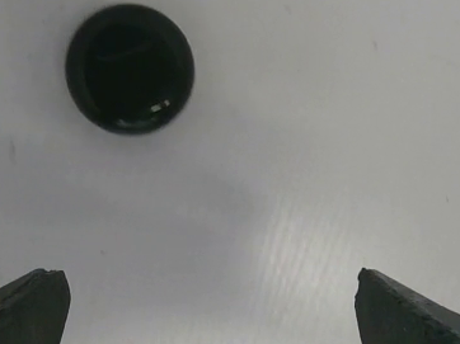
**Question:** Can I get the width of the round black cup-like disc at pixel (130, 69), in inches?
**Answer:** Maybe 1.9 inches.

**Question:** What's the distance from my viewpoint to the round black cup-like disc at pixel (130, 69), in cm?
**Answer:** Estimated at 18.4 centimetres.

